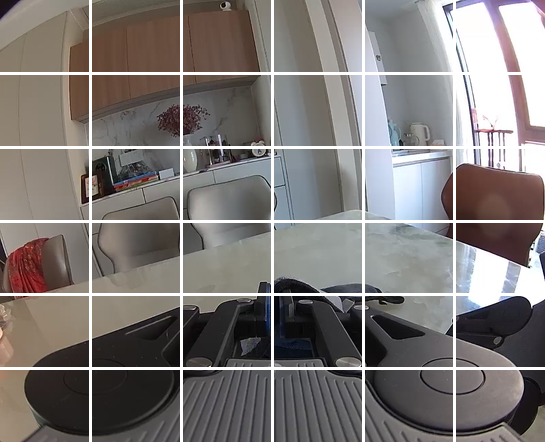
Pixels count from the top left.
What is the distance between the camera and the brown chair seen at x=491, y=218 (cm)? 65 centimeters
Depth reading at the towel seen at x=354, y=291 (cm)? 39 centimeters
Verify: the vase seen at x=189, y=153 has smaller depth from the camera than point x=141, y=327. no
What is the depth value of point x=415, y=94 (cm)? 197 centimeters
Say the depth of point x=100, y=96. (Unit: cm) 112 centimeters
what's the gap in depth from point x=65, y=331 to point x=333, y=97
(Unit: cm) 106 centimeters
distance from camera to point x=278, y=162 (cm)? 151 centimeters
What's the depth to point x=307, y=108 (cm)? 148 centimeters
